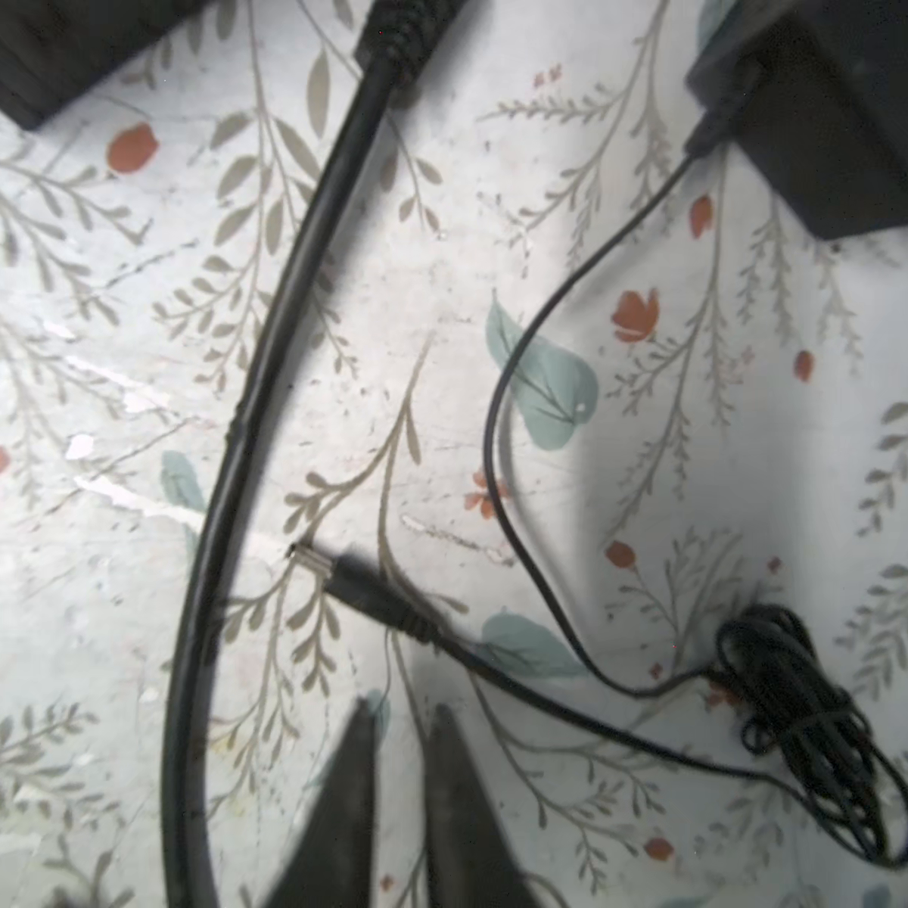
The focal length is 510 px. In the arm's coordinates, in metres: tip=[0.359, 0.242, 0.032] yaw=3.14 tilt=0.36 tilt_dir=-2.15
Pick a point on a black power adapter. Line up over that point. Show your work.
Black power adapter: pixel (894, 89)
Where the gripper would land: (375, 660)
Gap right in the picture ≈ 0.087 m
Gap up in the picture ≈ 0.106 m
Picture right, in the arm's axes = (cos(yaw), sin(yaw)) = (cos(3.14), sin(3.14)) = (-1.000, 0.002)
Picture up, in the arm's axes = (-sin(yaw), cos(yaw)) = (-0.002, -1.000)
Move = gap right × picture right + gap up × picture up = 0.087 × (-1.000, 0.002) + 0.106 × (-0.002, -1.000) = (-0.087, -0.106) m
New position = tip + move = (0.359, 0.242) + (-0.087, -0.106) = (0.272, 0.136) m
Distance to move = √((-0.087)² + (-0.106)²) = 0.137 m
Lined up already (within 0.02 m)? 0.137 ≥ 0.02, so no
